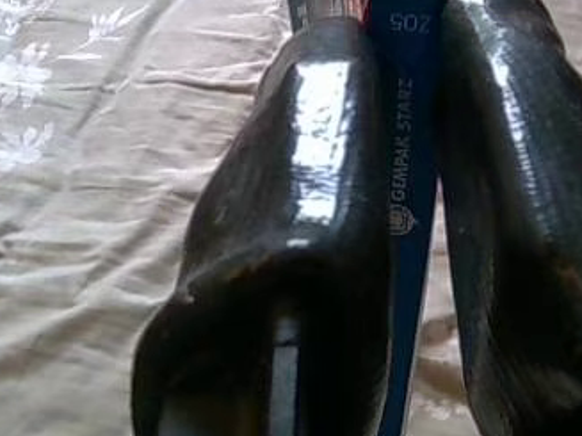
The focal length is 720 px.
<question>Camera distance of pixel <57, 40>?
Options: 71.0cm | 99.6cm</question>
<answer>71.0cm</answer>
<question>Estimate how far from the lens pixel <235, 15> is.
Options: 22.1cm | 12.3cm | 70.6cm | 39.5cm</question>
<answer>70.6cm</answer>
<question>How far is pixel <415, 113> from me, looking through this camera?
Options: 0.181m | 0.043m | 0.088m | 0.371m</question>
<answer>0.088m</answer>
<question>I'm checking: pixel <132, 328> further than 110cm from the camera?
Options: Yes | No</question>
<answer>No</answer>
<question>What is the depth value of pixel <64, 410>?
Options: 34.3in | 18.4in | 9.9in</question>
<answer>18.4in</answer>
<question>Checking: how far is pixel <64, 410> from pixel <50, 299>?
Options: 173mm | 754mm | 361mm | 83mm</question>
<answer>83mm</answer>
